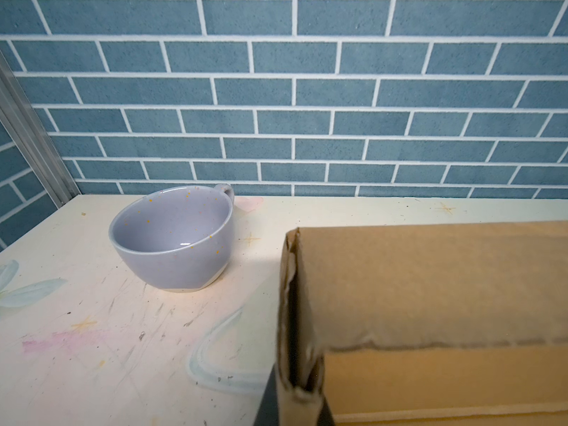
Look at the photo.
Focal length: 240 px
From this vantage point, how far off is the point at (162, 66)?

About 377 mm

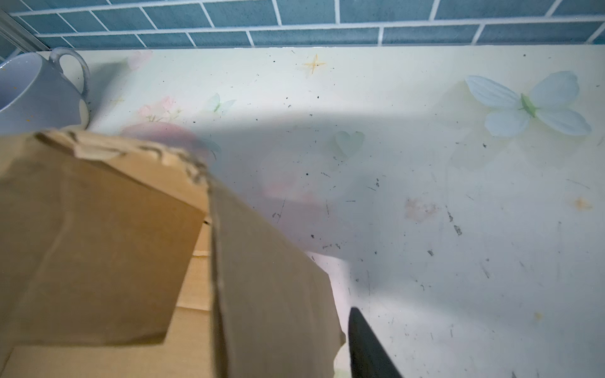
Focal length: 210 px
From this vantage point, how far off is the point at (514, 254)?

About 181 mm

